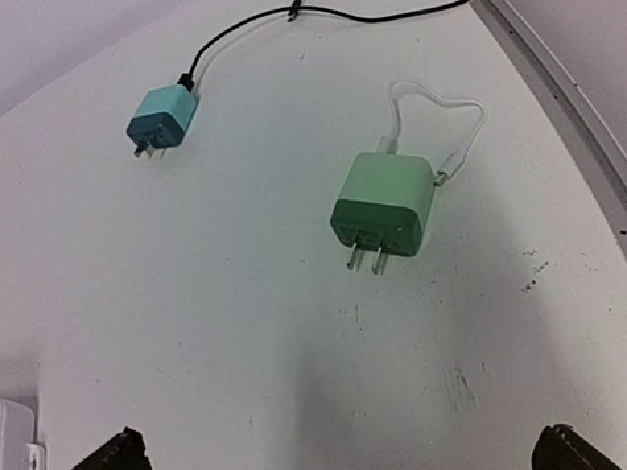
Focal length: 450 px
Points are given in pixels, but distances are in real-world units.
[request] how far away is pixel x=252, y=181 from pixel x=316, y=71
Tell me briefly.
[reply] About 0.100 m, straight-line.
[request] Does pixel x=471, y=44 lie beyond 0.4 m of the camera?
[reply] No
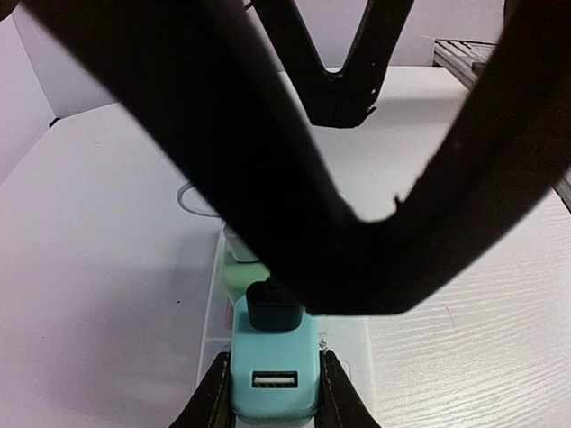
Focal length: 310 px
[request] how far away is pixel x=464, y=21 from pixel x=244, y=276
Tell me briefly.
[reply] About 0.545 m, straight-line.
[request] Does pixel x=279, y=387 lie beyond 0.037 m of the camera?
[reply] Yes
